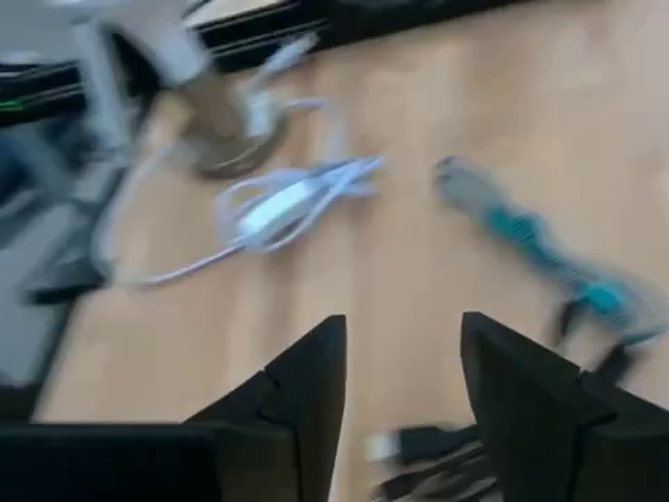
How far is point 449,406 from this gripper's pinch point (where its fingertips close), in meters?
0.150

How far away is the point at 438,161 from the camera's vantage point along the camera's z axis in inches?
12.90

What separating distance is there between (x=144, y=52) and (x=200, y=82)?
0.140 ft

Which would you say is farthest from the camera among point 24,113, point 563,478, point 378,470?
point 24,113

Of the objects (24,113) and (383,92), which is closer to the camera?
(383,92)

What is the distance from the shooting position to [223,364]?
0.295 m

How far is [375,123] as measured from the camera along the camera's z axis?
14.55 inches

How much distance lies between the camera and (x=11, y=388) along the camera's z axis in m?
0.340

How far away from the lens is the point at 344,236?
1.044ft

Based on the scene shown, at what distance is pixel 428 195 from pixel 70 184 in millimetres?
1043

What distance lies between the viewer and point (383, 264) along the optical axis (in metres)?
0.296

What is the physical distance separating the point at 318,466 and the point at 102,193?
0.431m

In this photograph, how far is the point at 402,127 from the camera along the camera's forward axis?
357 millimetres

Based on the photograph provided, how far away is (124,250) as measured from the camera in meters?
0.382

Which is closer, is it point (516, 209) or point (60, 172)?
point (516, 209)

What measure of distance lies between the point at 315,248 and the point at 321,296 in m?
0.038

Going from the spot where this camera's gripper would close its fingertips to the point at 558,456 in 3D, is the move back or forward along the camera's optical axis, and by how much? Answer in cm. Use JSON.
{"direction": "back", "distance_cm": 4.7}

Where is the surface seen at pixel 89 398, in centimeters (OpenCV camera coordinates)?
(-16.7, 10.1, 31.4)

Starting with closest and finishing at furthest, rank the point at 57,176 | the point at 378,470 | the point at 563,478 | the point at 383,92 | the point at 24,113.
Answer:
the point at 563,478 < the point at 378,470 < the point at 383,92 < the point at 24,113 < the point at 57,176

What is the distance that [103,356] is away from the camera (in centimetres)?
33.0

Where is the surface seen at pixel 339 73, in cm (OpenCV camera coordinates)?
(0.5, -16.7, 42.1)

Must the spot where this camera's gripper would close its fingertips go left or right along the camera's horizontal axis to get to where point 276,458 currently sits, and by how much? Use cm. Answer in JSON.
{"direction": "left", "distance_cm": 2.3}

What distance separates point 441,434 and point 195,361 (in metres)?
0.168

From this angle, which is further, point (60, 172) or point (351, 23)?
point (60, 172)

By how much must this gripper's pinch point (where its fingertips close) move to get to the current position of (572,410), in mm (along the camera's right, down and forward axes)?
(16, 2, -50)

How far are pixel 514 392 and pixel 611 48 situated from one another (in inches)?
14.31

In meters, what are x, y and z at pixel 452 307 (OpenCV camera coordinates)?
(0.071, 0.034, 0.265)
